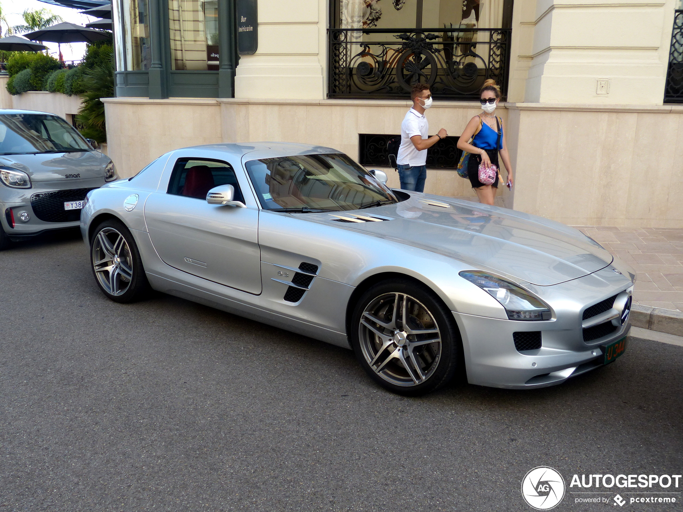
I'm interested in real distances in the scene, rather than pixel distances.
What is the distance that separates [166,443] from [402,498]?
4.17 ft

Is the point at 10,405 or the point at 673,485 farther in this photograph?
the point at 10,405

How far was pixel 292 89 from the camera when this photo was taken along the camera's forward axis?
1109 centimetres

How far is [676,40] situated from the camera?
8.64 m

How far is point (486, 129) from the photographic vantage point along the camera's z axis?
691cm

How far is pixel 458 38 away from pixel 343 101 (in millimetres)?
2354

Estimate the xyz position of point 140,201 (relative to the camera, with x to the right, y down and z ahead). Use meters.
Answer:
(-1.68, -0.46, 5.36)

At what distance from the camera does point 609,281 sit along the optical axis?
12.7 ft

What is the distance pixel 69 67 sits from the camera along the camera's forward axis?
21.5 metres

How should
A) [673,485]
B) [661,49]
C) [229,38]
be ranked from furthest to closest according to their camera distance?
[229,38] > [661,49] > [673,485]

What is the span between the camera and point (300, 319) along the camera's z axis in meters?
4.25

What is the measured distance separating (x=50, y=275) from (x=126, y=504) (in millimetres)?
4513

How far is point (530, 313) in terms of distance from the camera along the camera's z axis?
11.3 feet

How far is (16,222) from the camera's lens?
763 cm

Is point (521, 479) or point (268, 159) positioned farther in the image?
point (268, 159)

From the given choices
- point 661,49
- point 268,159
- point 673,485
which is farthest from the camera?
point 661,49

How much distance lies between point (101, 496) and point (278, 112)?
8979 millimetres

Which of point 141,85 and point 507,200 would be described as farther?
point 141,85

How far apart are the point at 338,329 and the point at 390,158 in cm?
430

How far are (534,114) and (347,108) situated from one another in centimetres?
337

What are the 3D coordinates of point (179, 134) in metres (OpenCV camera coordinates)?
(-3.31, -2.48, 13.04)

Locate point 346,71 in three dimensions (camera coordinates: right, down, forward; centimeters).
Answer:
(9, -326, 1126)

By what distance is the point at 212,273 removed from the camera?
4793 mm
